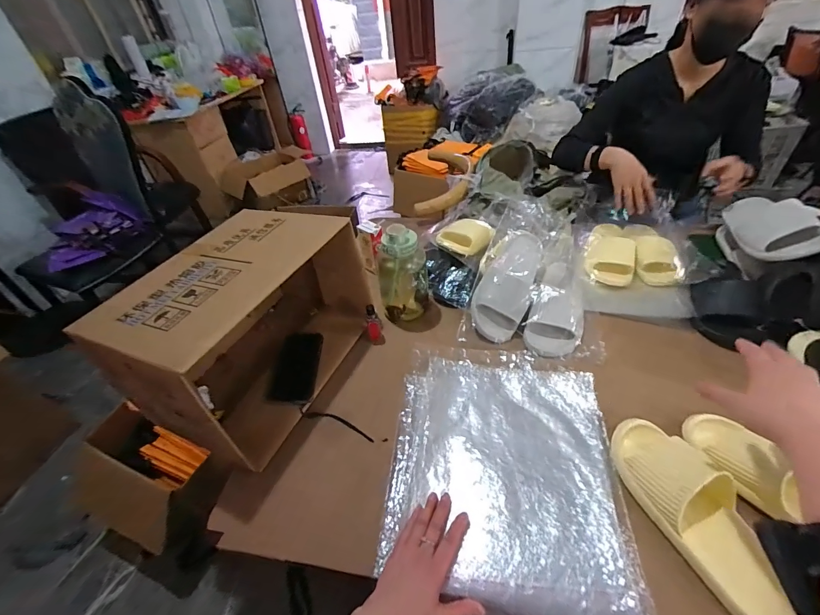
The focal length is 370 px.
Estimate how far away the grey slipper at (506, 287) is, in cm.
81.1
